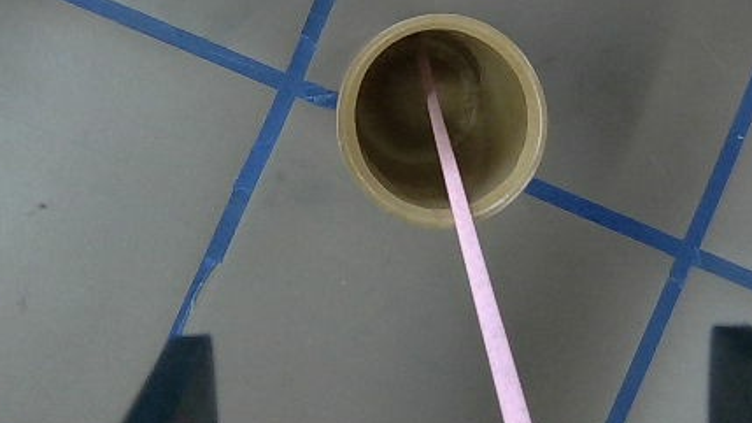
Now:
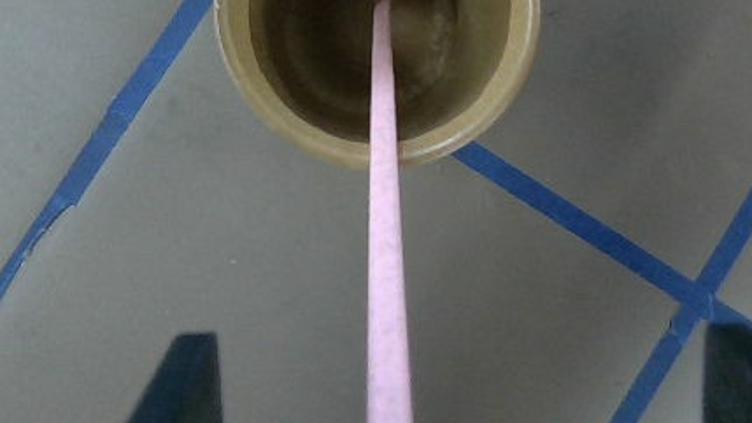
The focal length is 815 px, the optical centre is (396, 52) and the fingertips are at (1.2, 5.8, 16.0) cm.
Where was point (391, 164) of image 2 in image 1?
[470, 225]
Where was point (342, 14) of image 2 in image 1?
[395, 92]
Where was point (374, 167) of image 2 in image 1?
[460, 230]
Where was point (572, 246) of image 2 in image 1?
[588, 229]
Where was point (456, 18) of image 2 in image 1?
[479, 81]
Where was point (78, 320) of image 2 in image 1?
[238, 344]
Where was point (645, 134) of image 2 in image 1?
[632, 138]
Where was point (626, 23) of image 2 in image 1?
[604, 58]
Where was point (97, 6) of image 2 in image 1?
[210, 113]
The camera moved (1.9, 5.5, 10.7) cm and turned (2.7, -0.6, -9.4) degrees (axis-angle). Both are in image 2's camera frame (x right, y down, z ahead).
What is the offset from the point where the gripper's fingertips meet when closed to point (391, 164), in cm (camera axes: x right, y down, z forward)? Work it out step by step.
Same point in image 1: (470, 225)
Lens distortion: small
Corrected for the turn = (470, 225) rotated by (-2.7, 0.6, 9.4) degrees = (447, 276)
Shift in y = 276 - 164 = 112 px
Pixels from centre = 276 - 52 = 224 px
Depth = (focal length * move down - pixels from centre * move ahead) / shift = (815 * 5.5 - 224 * 10.7) / 112 = (4482.5 - 2396.8) / 112 = 2085.7 / 112 = 18.6 cm
Right of the camera = (x - centre x) * depth / focal length = (391 - 396) * 18.6 / 815 = -0.1 cm
Down from the camera = (y - centre y) * depth / focal length = (164 - 52) * 18.6 / 815 = 2.6 cm
From the fingertips = (right, down, depth) - fingertips = (-0.1, 2.6, 18.6) - (1.2, 5.8, 16.0) = (-1.3, -3.2, 2.6) cm
Between the fingers? no
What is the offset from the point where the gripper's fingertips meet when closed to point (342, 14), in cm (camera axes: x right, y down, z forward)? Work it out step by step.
Same point in image 1: (395, 92)
Lens distortion: small
Corrected for the turn = (395, 92) rotated by (-2.7, 0.6, 9.4) degrees = (394, 130)
Shift in y = 130 - 14 = 116 px
Pixels from centre = 130 - 52 = 78 px
Depth = (focal length * move down - pixels from centre * move ahead) / shift = (815 * 5.5 - 78 * 10.7) / 116 = (4482.5 - 834.6) / 116 = 3647.9 / 116 = 31.4 cm
Right of the camera = (x - centre x) * depth / focal length = (342 - 396) * 31.4 / 815 = -2.1 cm
Down from the camera = (y - centre y) * depth / focal length = (14 - 52) * 31.4 / 815 = -1.5 cm
From the fingertips = (right, down, depth) - fingertips = (-2.1, -1.5, 31.4) - (1.2, 5.8, 16.0) = (-3.3, -7.3, 15.4) cm
Between the fingers? no
